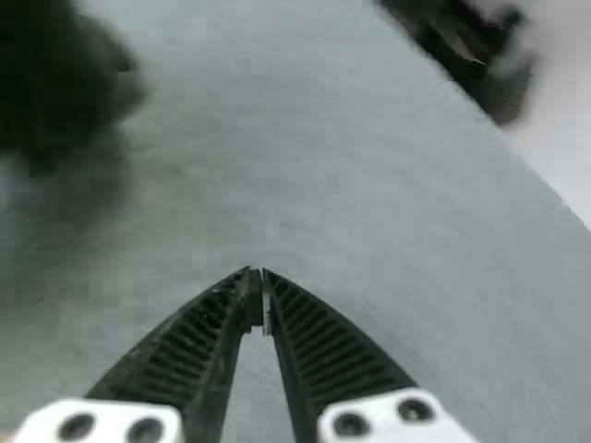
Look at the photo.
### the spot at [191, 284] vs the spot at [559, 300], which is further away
The spot at [559, 300]

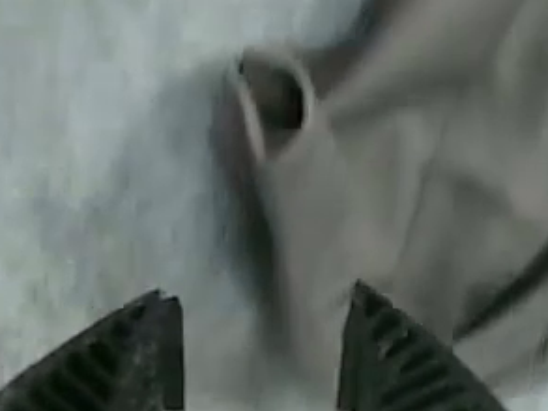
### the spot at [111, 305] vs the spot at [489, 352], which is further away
The spot at [489, 352]

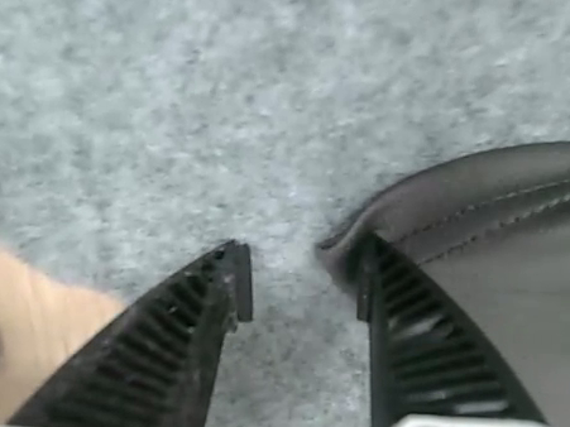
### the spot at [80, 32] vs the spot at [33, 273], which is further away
The spot at [33, 273]

